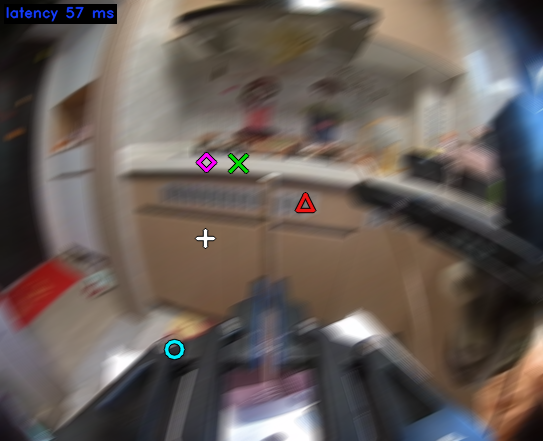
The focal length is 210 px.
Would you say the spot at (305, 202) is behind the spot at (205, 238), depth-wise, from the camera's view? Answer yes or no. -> no
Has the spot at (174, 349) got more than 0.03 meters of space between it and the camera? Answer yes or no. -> yes
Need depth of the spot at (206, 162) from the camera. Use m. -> 0.658 meters
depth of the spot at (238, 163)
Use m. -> 0.646 meters
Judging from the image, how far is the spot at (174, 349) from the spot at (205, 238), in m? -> 0.767 meters
